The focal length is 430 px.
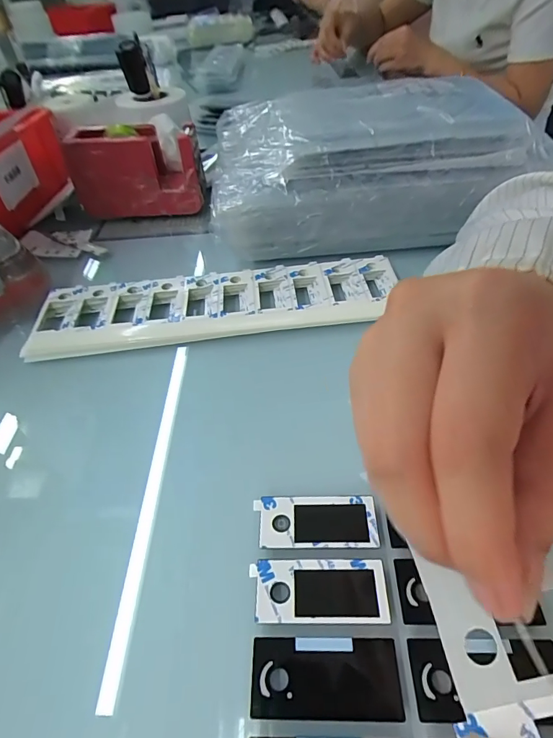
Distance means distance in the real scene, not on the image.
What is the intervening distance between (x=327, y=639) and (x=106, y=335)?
0.248 m

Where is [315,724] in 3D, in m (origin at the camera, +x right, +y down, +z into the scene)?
(0.015, 0.136, 0.163)

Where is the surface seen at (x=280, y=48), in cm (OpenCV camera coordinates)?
(1.0, -79.4, 105.4)

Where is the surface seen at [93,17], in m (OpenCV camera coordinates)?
(-0.572, -1.102, 1.332)

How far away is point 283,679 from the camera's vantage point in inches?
6.84

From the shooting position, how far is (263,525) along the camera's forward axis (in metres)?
0.219

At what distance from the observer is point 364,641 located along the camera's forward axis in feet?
0.594

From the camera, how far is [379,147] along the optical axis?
1.097 feet

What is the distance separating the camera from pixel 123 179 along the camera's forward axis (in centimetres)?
43.6

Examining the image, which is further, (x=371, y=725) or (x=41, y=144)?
(x=41, y=144)

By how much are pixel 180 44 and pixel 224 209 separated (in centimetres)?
122.2

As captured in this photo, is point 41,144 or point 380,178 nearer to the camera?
point 380,178

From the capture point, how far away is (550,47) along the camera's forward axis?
29.67 inches

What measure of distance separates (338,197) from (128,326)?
0.643 feet

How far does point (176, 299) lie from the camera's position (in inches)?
13.80

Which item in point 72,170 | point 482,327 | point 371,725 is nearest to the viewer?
point 482,327

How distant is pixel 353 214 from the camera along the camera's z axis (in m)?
0.353

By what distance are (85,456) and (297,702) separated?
112.5 centimetres

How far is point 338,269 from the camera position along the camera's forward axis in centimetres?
35.6

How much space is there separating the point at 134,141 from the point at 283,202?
0.593 feet

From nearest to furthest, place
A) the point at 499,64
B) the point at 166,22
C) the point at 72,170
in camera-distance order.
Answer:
the point at 72,170 → the point at 499,64 → the point at 166,22

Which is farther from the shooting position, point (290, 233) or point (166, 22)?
point (166, 22)

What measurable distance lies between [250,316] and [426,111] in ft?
0.735
